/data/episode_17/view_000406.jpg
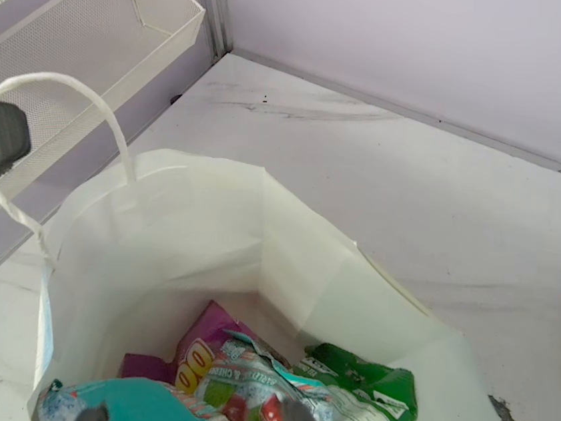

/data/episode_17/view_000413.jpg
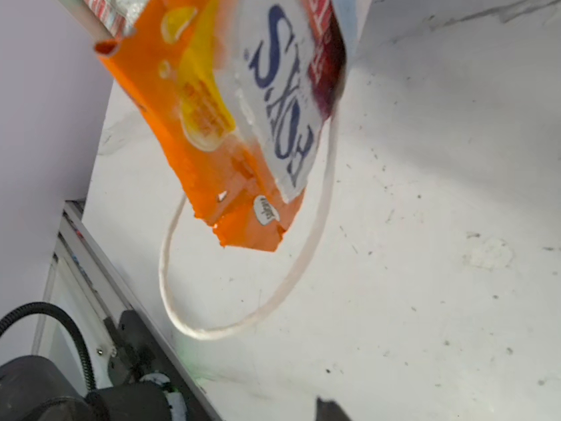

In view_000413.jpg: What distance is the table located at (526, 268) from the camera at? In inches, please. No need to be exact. 8 inches
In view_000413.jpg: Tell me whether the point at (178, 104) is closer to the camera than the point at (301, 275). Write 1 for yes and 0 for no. 1
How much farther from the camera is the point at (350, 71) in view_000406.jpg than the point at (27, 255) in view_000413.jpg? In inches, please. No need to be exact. 6 inches
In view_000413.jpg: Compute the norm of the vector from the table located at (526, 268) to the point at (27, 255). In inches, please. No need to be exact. 21 inches
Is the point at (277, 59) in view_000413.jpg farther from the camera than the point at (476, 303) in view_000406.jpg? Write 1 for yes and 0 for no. 0
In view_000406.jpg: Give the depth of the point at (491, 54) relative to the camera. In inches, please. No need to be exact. 22 inches
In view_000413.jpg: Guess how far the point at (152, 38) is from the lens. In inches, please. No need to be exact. 3 inches
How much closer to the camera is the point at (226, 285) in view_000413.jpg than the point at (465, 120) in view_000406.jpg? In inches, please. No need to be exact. 12 inches
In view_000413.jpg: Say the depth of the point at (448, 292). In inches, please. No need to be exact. 9 inches
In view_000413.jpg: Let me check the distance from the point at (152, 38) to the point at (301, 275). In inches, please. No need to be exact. 8 inches
